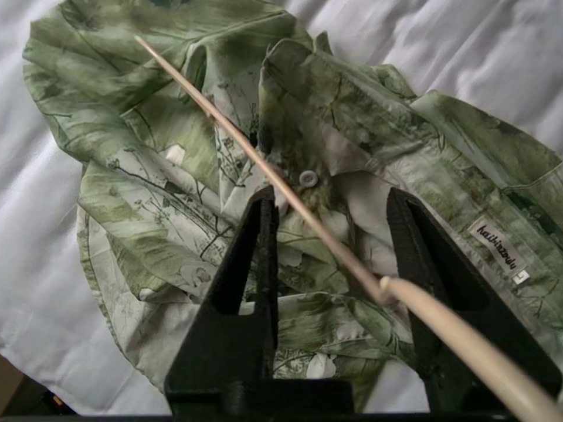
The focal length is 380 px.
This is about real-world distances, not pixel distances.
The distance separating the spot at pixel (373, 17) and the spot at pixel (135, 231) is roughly 9.5 inches.
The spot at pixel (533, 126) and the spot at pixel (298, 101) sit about 7.6 inches from each other.
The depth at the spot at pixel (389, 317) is 11.1 inches.
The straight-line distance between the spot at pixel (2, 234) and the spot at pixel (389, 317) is 13.6 inches.
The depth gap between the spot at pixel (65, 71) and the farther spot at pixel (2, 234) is 3.2 inches.
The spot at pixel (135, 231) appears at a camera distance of 11.1 inches.
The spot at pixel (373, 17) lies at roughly 11.2 inches from the camera.
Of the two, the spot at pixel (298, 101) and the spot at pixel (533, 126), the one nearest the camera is the spot at pixel (298, 101).
